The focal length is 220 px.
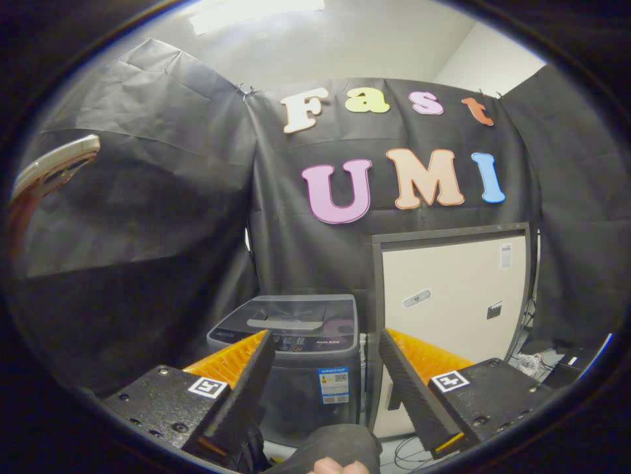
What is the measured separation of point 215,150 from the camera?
0.551m

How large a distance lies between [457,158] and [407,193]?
10.24 inches

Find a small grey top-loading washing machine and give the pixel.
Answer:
(303, 375)

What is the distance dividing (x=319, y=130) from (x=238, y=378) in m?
0.790

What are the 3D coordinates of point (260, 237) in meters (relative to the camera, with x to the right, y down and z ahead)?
(-0.177, 0.000, 0.677)

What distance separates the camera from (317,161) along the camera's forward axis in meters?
0.671

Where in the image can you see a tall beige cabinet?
[454,302]

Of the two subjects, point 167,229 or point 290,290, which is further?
point 290,290

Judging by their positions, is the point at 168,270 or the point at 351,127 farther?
the point at 351,127

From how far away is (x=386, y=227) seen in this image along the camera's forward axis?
2.033 feet

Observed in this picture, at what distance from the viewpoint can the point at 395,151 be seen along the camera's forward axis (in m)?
0.620

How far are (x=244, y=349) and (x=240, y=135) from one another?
2.537ft

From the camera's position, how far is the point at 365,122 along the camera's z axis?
0.645 m

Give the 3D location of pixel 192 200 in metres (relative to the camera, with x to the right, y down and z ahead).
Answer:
(-0.312, -0.108, 0.476)

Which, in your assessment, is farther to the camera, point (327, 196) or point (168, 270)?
point (327, 196)

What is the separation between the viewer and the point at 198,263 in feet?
1.609

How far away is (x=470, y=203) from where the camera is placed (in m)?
0.565

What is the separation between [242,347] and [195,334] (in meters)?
0.463

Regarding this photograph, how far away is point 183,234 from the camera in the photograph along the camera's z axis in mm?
448
